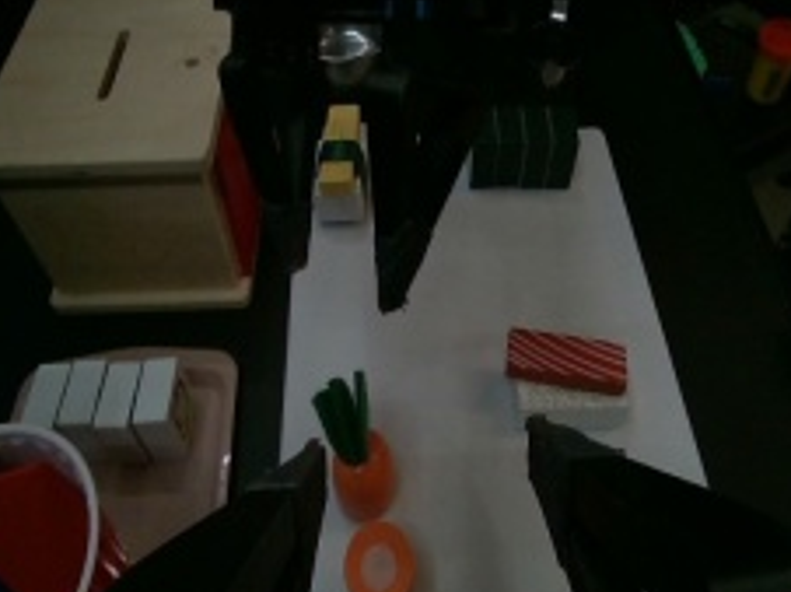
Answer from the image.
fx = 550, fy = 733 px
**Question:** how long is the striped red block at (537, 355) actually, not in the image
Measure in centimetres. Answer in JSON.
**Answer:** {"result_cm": 7.1}

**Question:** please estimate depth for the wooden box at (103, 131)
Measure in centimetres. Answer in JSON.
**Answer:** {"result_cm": 33.7}

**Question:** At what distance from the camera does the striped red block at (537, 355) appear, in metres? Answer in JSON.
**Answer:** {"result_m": 0.349}

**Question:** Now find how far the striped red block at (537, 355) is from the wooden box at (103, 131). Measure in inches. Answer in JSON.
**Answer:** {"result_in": 11.4}

